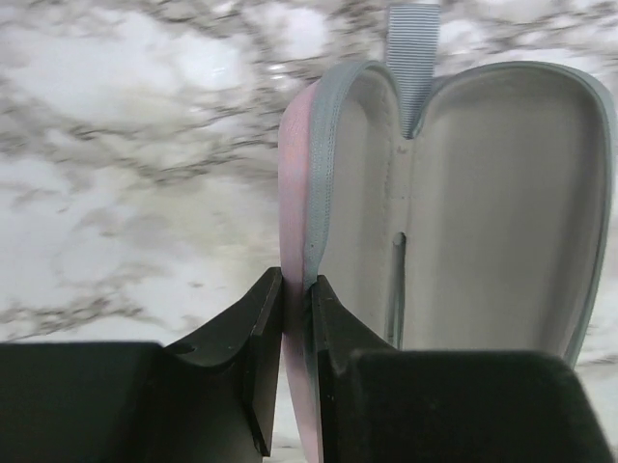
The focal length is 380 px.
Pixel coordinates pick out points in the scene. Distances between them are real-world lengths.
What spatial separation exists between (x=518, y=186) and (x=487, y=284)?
0.155ft

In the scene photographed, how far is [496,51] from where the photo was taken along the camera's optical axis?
167mm

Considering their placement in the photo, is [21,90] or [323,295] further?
[21,90]

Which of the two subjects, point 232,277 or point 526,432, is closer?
point 526,432

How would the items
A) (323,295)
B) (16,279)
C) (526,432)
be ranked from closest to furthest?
(526,432)
(323,295)
(16,279)

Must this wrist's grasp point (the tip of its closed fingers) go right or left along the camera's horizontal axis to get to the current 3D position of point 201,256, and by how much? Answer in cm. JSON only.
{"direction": "left", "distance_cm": 5.4}

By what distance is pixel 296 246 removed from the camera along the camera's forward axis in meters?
0.124

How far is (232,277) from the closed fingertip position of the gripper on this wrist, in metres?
0.073

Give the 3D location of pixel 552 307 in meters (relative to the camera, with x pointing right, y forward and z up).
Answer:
(0.105, 0.162, -0.031)

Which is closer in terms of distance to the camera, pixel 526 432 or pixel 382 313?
pixel 526 432

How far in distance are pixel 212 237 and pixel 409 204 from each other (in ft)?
0.341

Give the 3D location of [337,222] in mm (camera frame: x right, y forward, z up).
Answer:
(11, 167, 6)

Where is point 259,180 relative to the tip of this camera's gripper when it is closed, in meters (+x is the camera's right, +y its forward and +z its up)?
(-0.020, 0.043, 0.047)

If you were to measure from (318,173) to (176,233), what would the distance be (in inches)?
4.57

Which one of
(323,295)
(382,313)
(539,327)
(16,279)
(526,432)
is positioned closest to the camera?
(526,432)

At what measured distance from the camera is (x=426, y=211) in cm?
18.0

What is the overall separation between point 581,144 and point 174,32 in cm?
17.8

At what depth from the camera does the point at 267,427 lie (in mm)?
98

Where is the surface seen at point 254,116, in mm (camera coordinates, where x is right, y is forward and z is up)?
(-28, 182, 58)

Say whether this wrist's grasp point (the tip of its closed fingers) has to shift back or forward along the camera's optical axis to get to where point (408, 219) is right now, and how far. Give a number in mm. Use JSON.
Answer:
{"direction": "forward", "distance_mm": 31}

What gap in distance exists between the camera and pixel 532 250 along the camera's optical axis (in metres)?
0.162

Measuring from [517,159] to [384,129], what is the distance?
0.057 m

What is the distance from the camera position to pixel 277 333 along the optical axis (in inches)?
4.59

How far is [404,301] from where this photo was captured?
0.192 m

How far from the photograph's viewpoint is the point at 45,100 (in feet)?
0.602

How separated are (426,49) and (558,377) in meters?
0.168

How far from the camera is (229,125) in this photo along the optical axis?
7.22 inches
